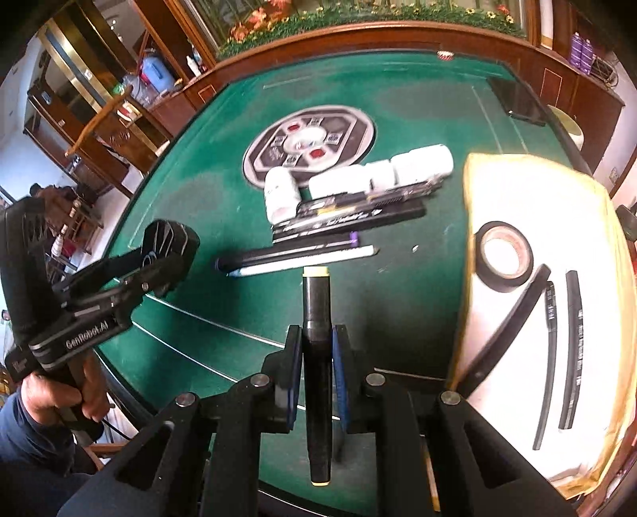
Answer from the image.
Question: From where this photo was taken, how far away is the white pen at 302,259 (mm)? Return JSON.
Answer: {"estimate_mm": 220}

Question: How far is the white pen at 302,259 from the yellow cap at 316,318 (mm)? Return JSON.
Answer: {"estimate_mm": 111}

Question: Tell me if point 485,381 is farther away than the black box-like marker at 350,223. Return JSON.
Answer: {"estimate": false}

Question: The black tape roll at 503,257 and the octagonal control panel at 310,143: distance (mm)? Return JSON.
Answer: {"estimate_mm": 268}

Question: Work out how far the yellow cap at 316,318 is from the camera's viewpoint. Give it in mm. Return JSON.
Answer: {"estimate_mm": 115}

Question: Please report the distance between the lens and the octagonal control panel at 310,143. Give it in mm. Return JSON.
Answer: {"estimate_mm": 300}

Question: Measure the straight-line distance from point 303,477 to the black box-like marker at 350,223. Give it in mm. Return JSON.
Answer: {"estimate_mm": 224}

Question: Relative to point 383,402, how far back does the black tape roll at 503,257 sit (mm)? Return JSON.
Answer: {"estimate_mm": 99}

